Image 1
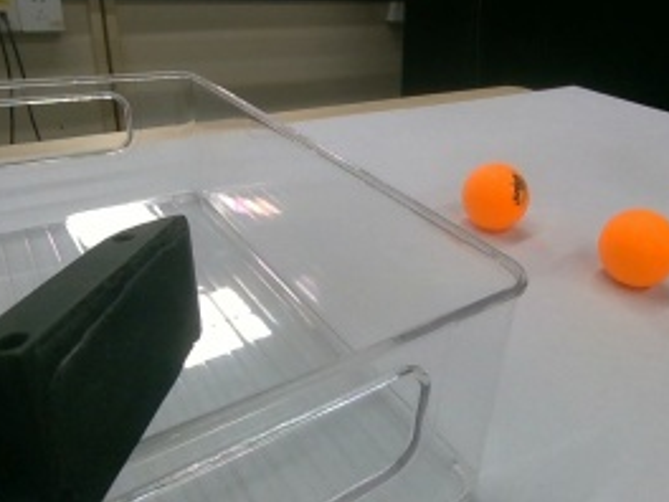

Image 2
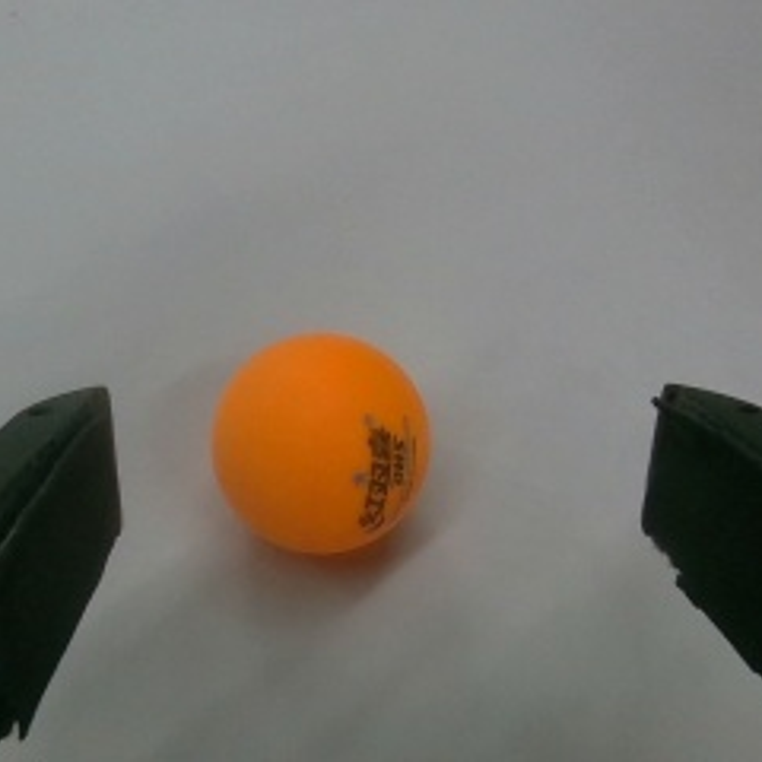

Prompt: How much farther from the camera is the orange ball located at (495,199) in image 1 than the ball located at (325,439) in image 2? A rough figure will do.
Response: 204 mm.

